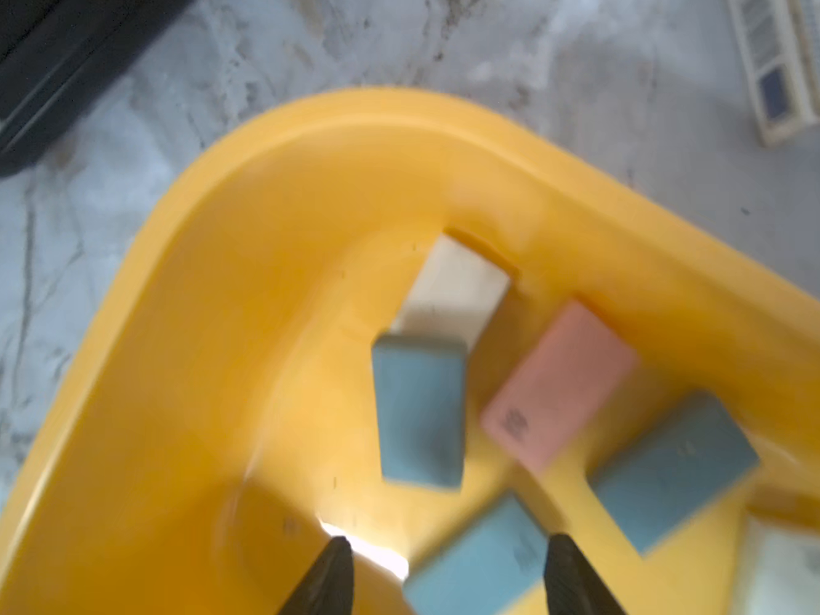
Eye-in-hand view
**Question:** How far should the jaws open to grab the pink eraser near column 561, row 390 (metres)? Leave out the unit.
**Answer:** 0.025

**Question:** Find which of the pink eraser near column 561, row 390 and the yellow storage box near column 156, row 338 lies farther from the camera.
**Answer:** pink eraser

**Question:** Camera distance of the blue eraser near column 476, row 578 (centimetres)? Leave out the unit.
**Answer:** 12.2

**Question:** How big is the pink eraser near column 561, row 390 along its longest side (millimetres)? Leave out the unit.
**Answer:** 44

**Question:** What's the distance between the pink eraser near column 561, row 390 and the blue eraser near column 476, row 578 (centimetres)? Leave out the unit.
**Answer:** 5.8

